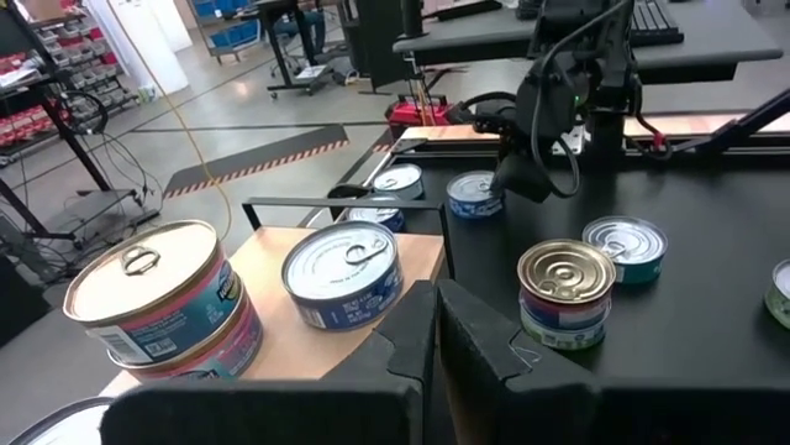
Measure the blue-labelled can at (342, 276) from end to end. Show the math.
Physical size: about 7.8 cm
Opposite edges: (291, 297), (399, 255)
Size in pixels = sqrt((399 - 291)^2 + (297 - 255)^2) = 116 px
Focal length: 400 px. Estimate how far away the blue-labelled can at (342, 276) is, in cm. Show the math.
Depth = focal length * physical size / size in pixels = 400 * 7.8 / 116 = 26.9 cm
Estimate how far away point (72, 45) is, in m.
4.959
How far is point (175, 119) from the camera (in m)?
4.531
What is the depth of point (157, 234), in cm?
26.3
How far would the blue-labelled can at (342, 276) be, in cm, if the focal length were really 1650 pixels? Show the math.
Depth = focal length * physical size / size in pixels = 1650 * 7.8 / 116 = 110.9 cm
